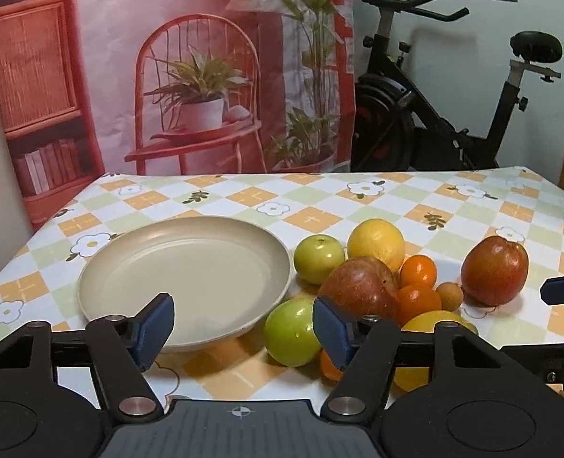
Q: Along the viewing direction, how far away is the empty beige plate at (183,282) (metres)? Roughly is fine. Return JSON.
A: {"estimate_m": 0.32}
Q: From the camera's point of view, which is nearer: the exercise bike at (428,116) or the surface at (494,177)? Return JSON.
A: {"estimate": "surface at (494,177)"}
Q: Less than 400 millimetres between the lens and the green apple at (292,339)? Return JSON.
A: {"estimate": true}
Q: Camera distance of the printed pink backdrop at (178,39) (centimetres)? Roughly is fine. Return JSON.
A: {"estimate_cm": 80}
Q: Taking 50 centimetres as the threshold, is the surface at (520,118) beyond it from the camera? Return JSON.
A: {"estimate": true}
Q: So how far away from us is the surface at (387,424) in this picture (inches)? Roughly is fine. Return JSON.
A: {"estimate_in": 2}
